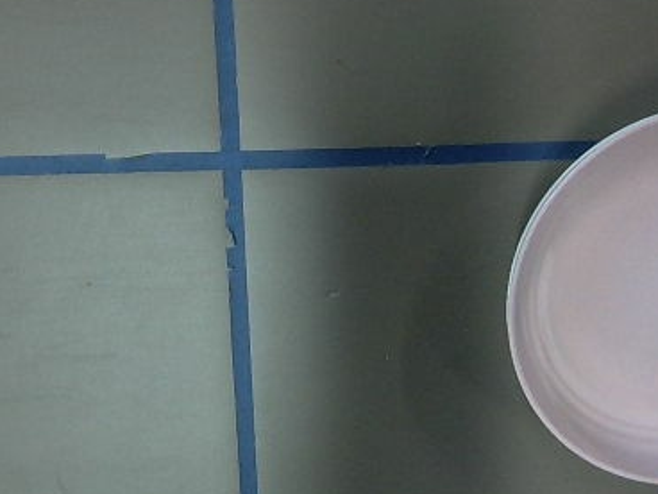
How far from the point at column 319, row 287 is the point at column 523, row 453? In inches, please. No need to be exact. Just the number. 6
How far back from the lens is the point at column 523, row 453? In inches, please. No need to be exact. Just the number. 19
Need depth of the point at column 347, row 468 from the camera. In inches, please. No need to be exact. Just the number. 19
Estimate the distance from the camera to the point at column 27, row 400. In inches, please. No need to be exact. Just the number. 18
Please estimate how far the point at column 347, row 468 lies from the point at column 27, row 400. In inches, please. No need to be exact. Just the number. 7
